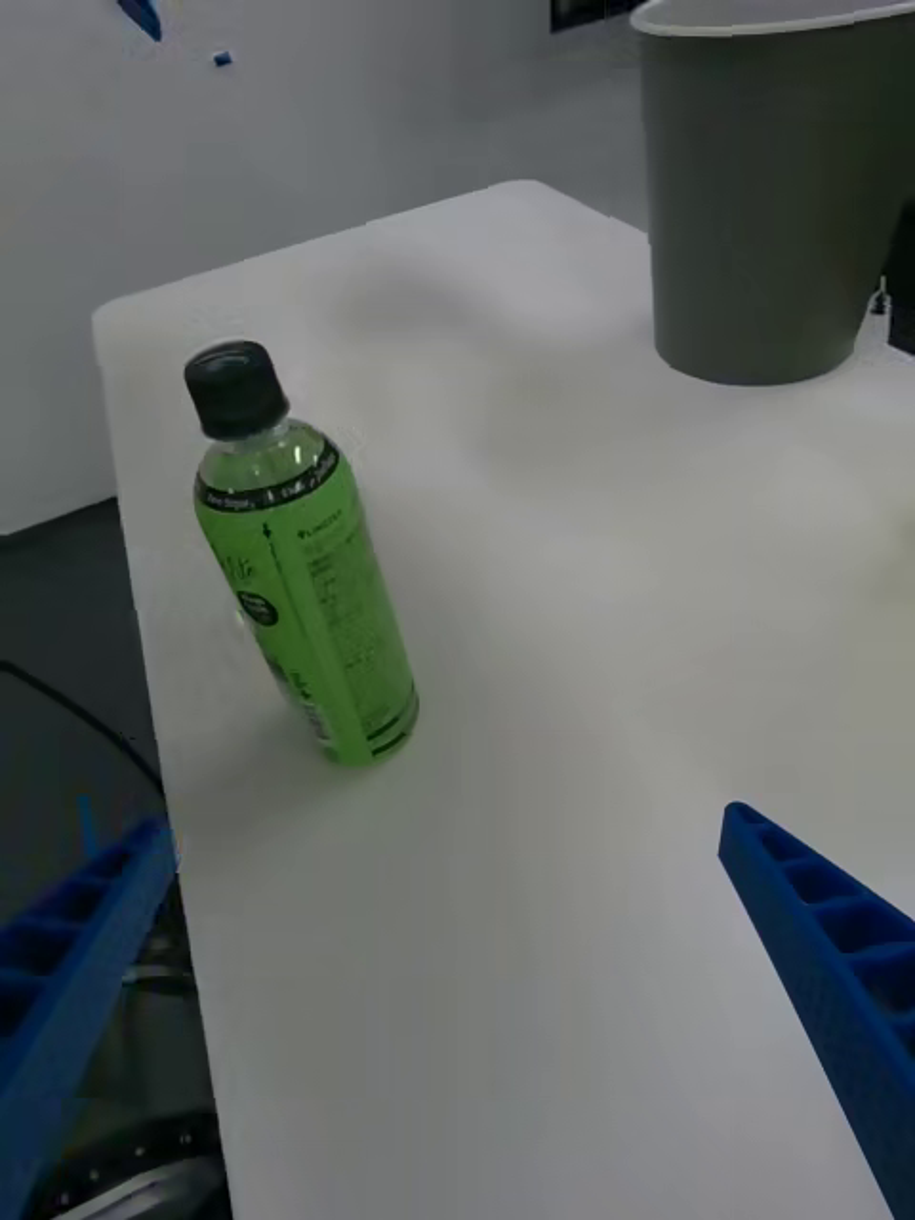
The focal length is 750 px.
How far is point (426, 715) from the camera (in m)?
0.394
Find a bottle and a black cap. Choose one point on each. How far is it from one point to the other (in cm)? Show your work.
Bottle: pixel (284, 519), depth ≈ 27.1 cm
Black cap: pixel (237, 387), depth ≈ 25.1 cm
Offset across the image ≈ 4.4 cm
Depth offset = 27.1 - 25.1 = 2.0 cm
Straight-line distance = sqrt(offset across the image^2 + depth offset^2) = sqrt(4.4^2 + 2.0^2) = 4.8 cm
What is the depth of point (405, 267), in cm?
85.0
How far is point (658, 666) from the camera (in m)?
0.397
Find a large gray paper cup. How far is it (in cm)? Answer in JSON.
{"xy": [780, 176], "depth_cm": 45.7}
